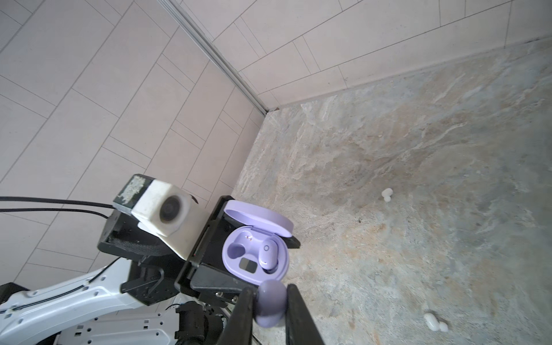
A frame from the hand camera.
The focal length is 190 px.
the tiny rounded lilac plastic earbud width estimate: 0.5 inches
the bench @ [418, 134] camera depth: 16.7 inches
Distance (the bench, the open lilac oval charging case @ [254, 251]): 18.1 inches
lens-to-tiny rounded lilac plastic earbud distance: 3.1 inches
